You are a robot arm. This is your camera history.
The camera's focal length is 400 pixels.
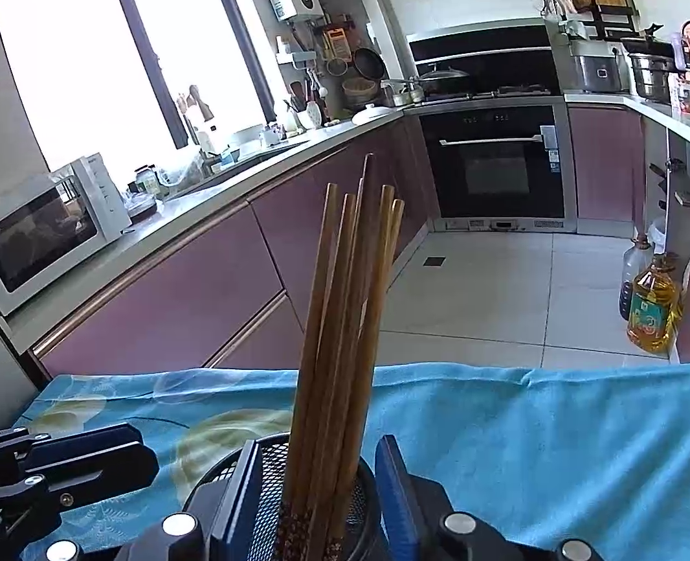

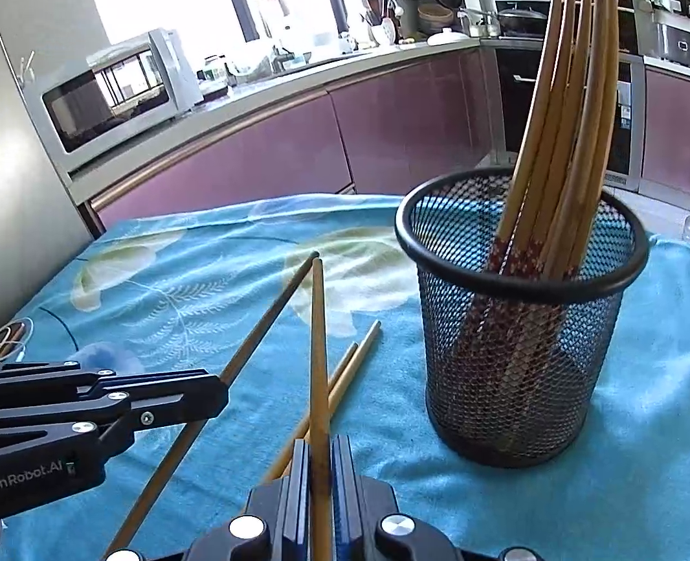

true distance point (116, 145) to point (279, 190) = 43cm
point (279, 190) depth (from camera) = 99cm
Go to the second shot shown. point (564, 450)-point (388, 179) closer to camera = Point (564, 450)
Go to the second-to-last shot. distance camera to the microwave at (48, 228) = 76cm
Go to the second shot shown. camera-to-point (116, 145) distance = 80cm
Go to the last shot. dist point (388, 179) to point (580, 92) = 130cm
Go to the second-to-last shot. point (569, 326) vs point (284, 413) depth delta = 105cm
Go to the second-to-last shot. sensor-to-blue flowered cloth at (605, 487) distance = 18cm
